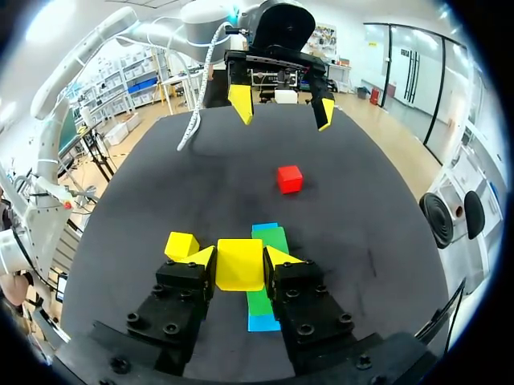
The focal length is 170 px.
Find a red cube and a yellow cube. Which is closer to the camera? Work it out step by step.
Red cube: pixel (290, 176), depth ≈ 24.3 cm
Yellow cube: pixel (239, 266), depth ≈ 9.6 cm
Comparison: 9.6 < 24.3
Closer: yellow cube
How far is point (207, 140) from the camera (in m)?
0.382
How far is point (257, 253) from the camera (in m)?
0.104
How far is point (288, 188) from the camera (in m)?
0.252
